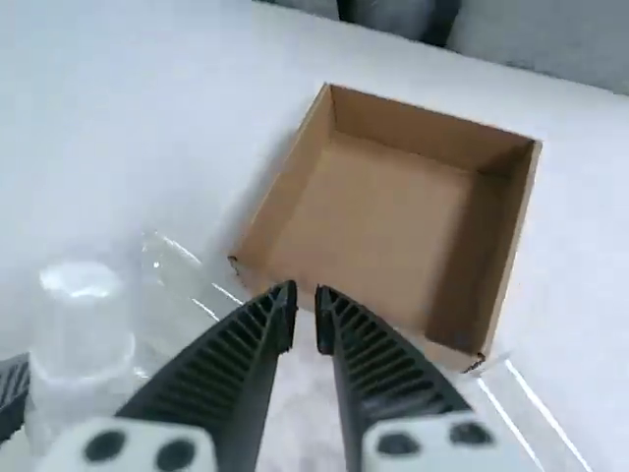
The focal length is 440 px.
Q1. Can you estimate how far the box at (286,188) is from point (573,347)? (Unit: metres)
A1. 0.214

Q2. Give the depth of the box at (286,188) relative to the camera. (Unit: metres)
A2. 0.308

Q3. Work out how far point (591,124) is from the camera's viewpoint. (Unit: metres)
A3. 0.362

